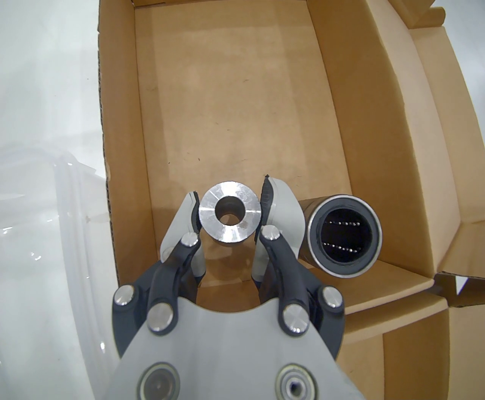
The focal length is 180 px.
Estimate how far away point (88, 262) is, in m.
0.16
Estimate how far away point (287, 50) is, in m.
0.19
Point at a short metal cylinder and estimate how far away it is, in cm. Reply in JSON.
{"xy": [342, 242], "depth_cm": 12.4}
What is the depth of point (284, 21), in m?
0.19
